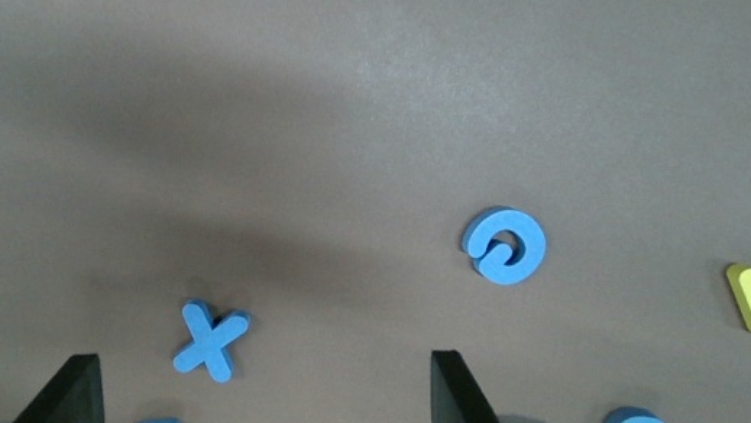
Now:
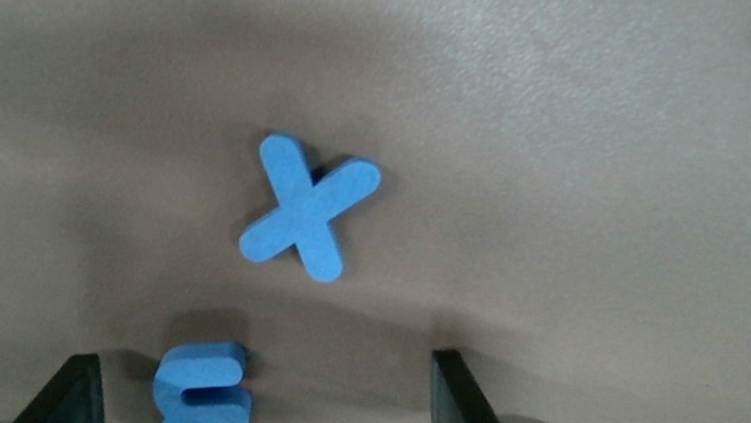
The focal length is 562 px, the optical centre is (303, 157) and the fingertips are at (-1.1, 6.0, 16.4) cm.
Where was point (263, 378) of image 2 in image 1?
out of view
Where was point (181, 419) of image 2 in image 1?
out of view
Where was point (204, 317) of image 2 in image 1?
[155, 404]
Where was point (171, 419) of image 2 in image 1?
out of view
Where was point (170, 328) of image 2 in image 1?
[136, 410]
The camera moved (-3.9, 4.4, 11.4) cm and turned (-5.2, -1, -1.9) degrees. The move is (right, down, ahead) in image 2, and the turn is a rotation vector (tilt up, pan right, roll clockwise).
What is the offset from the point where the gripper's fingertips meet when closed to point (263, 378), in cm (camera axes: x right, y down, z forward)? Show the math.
Match in image 1: out of view, so can't triangulate
Estimated depth ~ 14.8 cm
Right of the camera = (x - centre x) * depth / focal length = (263 - 303) * 14.8 / 562 = -1.1 cm
Down from the camera = (y - centre y) * depth / focal length = (378 - 157) * 14.8 / 562 = 5.8 cm
From the fingertips = (right, down, depth) - fingertips = (-1.1, 5.8, 14.8) - (-1.1, 6.0, 16.4) = (0.0, -0.2, -1.6) cm
Would the fingertips close on that exact spot? yes
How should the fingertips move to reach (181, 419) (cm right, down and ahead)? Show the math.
Match in image 1: out of view, so can't triangulate
Estimated depth ~ 14.4 cm
Right of the camera = (x - centre x) * depth / focal length = (181 - 303) * 14.4 / 562 = -3.1 cm
Down from the camera = (y - centre y) * depth / focal length = (419 - 157) * 14.4 / 562 = 6.7 cm
From the fingertips = (right, down, depth) - fingertips = (-3.1, 6.7, 14.4) - (-1.1, 6.0, 16.4) = (-2.0, 0.7, -2.0) cm
Would the fingertips close on that exact spot? maybe
